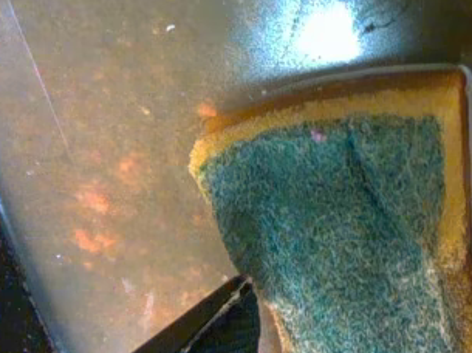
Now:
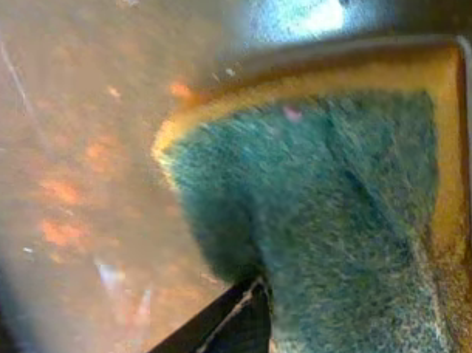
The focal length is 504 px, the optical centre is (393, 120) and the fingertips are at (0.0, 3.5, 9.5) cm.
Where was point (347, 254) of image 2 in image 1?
[364, 260]
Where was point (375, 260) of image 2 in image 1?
[387, 266]
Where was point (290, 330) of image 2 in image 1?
[309, 330]
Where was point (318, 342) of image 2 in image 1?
[337, 340]
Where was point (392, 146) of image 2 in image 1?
[405, 164]
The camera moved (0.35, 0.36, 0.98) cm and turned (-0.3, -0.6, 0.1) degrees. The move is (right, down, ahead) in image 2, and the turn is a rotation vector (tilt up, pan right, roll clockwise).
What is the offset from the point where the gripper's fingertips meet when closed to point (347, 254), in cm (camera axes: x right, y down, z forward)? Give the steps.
In image 1: (364, 260)
Lens distortion: small
With the camera's turn undone = (364, 260) rotated by (0.3, 0.6, -0.1) degrees = (370, 257)
Disparity in x = 370 − 347 = 23 px
Pixels from centre = 370 − 393 = -23 px
Depth = (focal length × move right − pixels from centre × move ahead) ÷ disparity = (504 × 0.35 − (-23) × 0.98) ÷ 23 = (176.4 − (-22.54)) ÷ 23 = 198.94 ÷ 23 = 8.6 cm
Right of the camera = (x − centre x) × depth ÷ focal length = (347 − 393) × 8.6 ÷ 504 = -0.8 cm
Down from the camera = (y − centre y) × depth ÷ focal length = (254 − 120) × 8.6 ÷ 504 = 2.3 cm
From the fingertips = (right, down, depth) − fingertips = (-0.8, 2.3, 8.6) − (0.0, 3.5, 9.5) = (-0.8, -1.2, -0.9) cm
Between the fingers? maybe
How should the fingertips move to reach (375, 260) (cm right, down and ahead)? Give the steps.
In image 1: (387, 266)
Lens distortion: small
With the camera's turn undone = (387, 266) rotated by (0.3, 0.6, -0.1) degrees = (393, 263)
Disparity in x = 393 − 375 = 18 px
Pixels from centre = 393 − 393 = 0 px
Depth = (focal length × move right − pixels from centre × move ahead) ÷ disparity = (504 × 0.35 − 0 × 0.98) ÷ 18 = (176.4 − 0) ÷ 18 = 176.4 ÷ 18 = 9.8 cm
Right of the camera = (x − centre x) × depth ÷ focal length = (375 − 393) × 9.8 ÷ 504 = -0.4 cm
Down from the camera = (y − centre y) × depth ÷ focal length = (260 − 120) × 9.8 ÷ 504 = 2.7 cm
From the fingertips = (right, down, depth) − fingertips = (-0.4, 2.7, 9.8) − (0.0, 3.5, 9.5) = (-0.4, -0.8, 0.3) cm
Between the fingers? maybe
